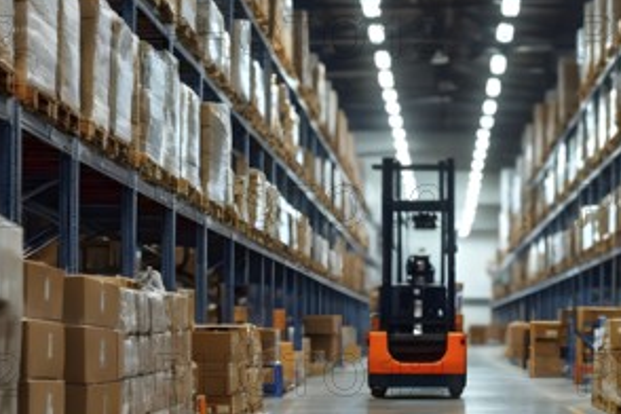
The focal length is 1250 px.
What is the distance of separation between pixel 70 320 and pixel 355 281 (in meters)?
28.8

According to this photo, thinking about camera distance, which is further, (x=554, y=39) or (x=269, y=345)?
(x=554, y=39)

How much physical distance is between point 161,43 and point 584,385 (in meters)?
10.4

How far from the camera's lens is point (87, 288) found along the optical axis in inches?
282

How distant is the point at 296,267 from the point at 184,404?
12112 mm

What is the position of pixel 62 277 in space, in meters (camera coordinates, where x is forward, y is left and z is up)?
(6.81, 1.34, -0.38)

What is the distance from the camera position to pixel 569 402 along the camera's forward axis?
16152 millimetres

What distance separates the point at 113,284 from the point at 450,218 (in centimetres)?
985

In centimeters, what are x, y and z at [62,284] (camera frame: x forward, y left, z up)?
(684, 134, -42)

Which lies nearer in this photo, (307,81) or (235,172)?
(235,172)

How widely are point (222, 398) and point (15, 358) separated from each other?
6.31 meters

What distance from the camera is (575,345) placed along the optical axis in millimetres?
20676

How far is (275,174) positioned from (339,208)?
949 cm

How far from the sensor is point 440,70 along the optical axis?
3277cm

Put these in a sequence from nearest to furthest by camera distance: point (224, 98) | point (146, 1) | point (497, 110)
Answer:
1. point (146, 1)
2. point (224, 98)
3. point (497, 110)

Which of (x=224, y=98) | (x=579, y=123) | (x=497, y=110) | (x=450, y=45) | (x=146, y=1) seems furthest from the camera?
(x=497, y=110)

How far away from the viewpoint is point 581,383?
2010cm

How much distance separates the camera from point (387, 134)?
4233 cm

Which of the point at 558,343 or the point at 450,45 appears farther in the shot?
the point at 450,45

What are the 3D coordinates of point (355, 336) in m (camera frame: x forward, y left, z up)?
(36.47, -1.33, -3.80)

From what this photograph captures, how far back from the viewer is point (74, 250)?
9.17 metres

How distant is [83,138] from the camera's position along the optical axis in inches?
362

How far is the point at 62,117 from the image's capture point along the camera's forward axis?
343 inches
